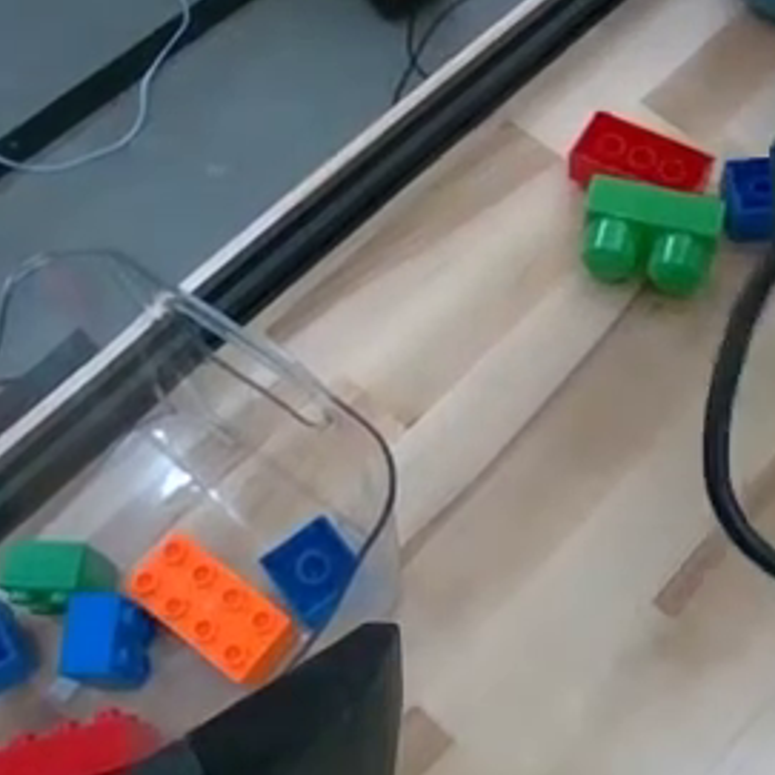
Question: With x counting up from the image's left edge, would assigning the orange brick seen at <198, 599>'s x to the chunky green plastic brick seen at <52, 570> by mistake give an x that is too small or too large?
Answer: too large

Question: Putting the chunky green plastic brick seen at <52, 570> and the orange brick seen at <198, 599> in a lunchbox without changing their sideways order in the image, on which side does the orange brick seen at <198, 599> end up: left or right?
Answer: right

